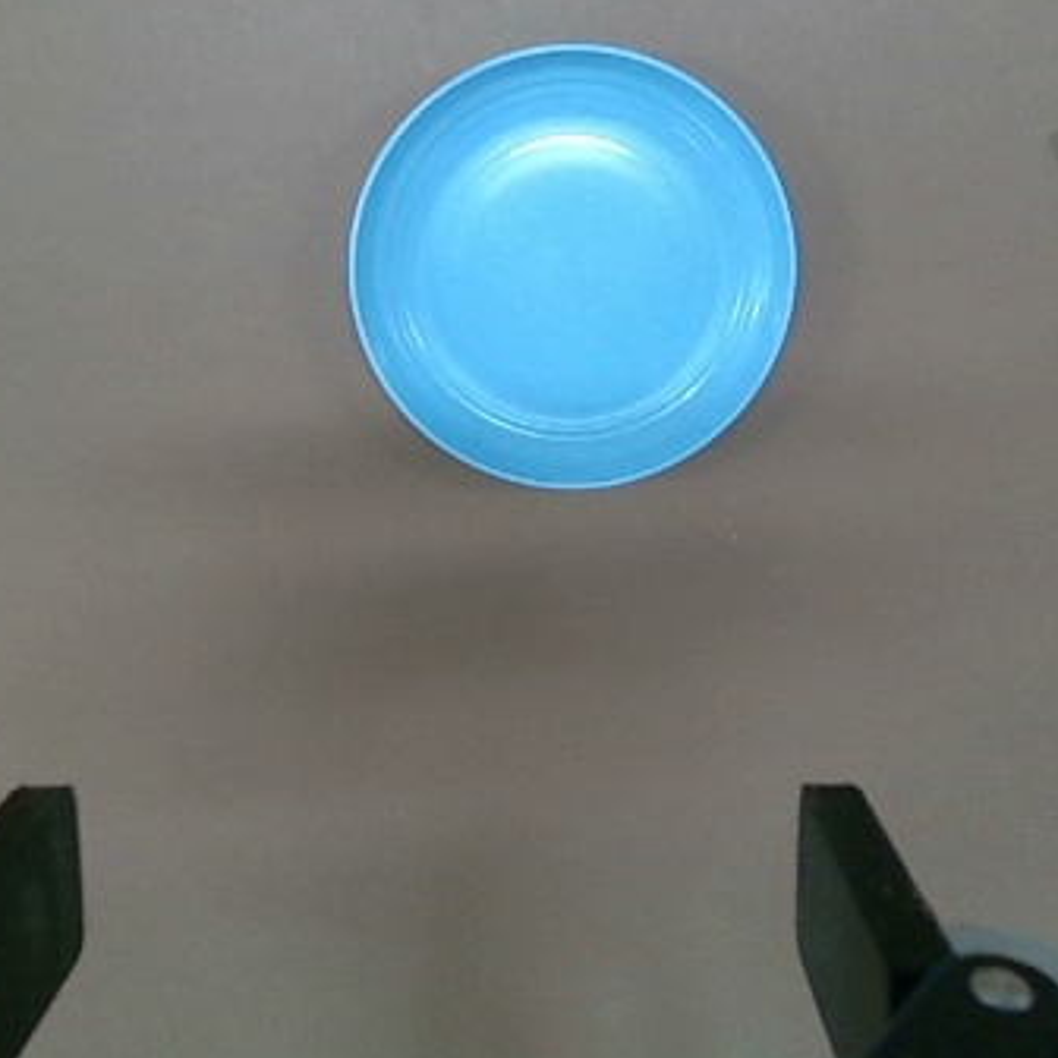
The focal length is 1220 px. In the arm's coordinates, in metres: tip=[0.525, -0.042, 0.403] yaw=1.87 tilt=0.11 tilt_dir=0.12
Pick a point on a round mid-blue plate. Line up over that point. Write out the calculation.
Round mid-blue plate: at (568, 240)
Where the gripper would land: (515, 313)
Error right in the picture ≈ 0.025 m
Error up in the picture ≈ 0.032 m
Picture right, in the arm's axes = (cos(yaw), sin(yaw)) = (cos(1.87), sin(1.87)) = (-0.295, 0.956)
Picture up, in the arm's axes = (-sin(yaw), cos(yaw)) = (-0.956, -0.295)
Move = error right × picture right + error up × picture up = 0.025 × (-0.295, 0.956) + 0.032 × (-0.956, -0.295) = (-0.038, 0.014) m
New position = tip + move = (0.525, -0.042) + (-0.038, 0.014) = (0.487, -0.028) m
Length of the move = √((-0.038)² + 0.014²) = 0.040 m
Lined up to begin with (within 0.02 m)? 0.040 ≥ 0.02, so no
